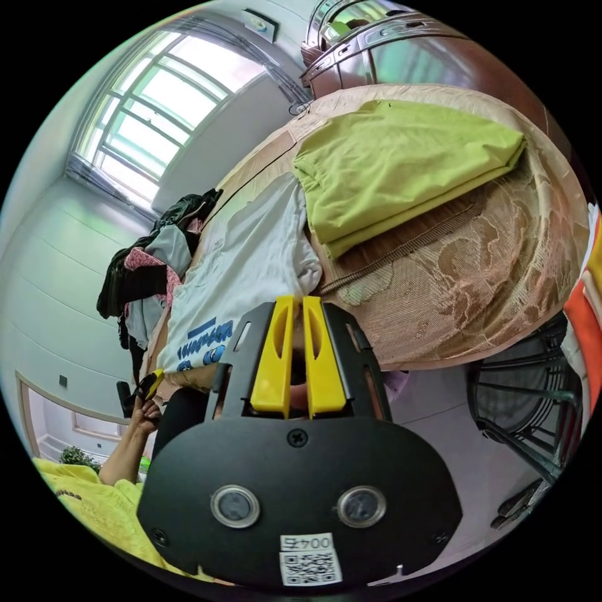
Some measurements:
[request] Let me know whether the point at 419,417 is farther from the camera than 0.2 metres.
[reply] Yes
